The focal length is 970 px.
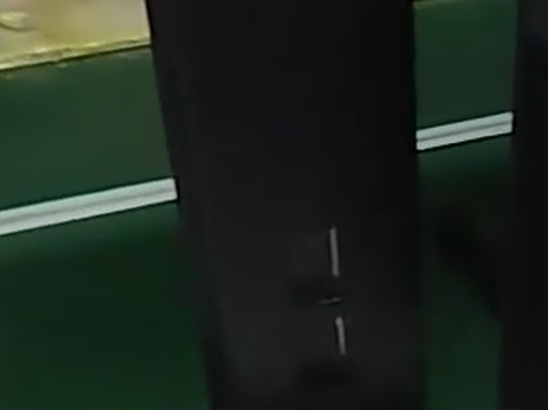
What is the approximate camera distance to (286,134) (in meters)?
0.55

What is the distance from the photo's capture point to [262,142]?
0.55 metres

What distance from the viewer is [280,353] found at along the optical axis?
61.0 centimetres

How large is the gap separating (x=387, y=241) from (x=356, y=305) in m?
0.05

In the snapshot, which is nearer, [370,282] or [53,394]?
[370,282]

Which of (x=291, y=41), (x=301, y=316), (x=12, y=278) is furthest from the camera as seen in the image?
(x=12, y=278)

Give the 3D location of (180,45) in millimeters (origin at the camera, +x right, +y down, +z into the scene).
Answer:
(-49, -83, 502)

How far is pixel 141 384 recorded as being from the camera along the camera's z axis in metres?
0.97

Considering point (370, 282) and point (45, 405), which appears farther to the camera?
point (45, 405)

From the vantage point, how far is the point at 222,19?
0.50 meters

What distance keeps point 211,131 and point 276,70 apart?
49 millimetres

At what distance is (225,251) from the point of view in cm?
56.9

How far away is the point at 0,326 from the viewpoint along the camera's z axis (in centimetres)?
93.5

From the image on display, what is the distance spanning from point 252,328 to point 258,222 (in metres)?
0.07

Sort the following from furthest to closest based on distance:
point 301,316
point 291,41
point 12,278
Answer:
point 12,278
point 301,316
point 291,41

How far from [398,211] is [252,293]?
10.1 centimetres

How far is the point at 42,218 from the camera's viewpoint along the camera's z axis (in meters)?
0.94

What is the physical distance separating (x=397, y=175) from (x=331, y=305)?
9.4 centimetres

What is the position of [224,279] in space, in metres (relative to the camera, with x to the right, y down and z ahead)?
(-0.030, 0.044, 0.579)

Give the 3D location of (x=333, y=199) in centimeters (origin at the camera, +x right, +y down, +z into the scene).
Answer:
(3.5, -0.3, 57.0)

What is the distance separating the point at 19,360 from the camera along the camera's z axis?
3.098ft

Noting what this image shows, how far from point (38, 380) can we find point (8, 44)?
0.59 metres

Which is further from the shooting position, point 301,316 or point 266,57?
point 301,316
